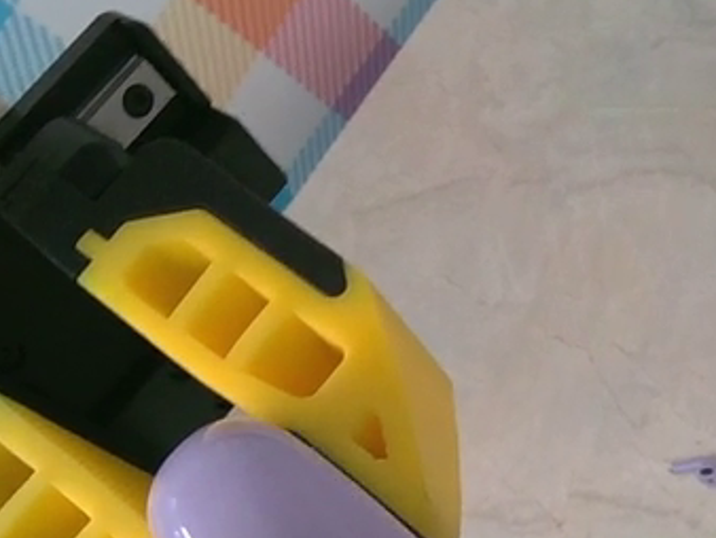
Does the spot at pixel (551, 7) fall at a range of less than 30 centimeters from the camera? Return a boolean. false
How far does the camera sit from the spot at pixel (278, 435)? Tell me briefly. The z-distance from the camera to the spot at pixel (278, 435) is 10.1 centimeters.
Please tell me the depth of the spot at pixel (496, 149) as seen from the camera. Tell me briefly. In camera coordinates, the spot at pixel (496, 149) has a depth of 60.5 centimeters.
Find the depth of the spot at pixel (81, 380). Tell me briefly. The spot at pixel (81, 380) lies at roughly 15.2 centimeters from the camera.
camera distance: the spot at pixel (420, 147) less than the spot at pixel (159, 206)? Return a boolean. false
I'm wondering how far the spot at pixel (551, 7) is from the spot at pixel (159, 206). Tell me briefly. Between the spot at pixel (159, 206) and the spot at pixel (551, 7), the distance is 56.7 centimeters.
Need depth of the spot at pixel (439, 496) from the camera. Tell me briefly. The z-distance from the camera to the spot at pixel (439, 496) is 10.5 centimeters.
